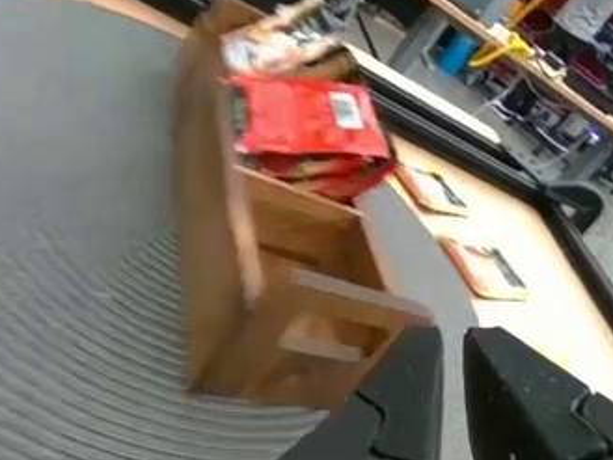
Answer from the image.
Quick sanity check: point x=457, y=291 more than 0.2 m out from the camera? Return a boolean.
true
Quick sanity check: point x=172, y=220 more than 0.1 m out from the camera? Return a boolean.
true
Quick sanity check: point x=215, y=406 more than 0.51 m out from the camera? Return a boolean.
false
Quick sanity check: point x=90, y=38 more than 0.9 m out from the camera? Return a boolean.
false
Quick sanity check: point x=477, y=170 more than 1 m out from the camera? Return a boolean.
false
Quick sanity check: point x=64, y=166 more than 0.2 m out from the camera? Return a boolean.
true
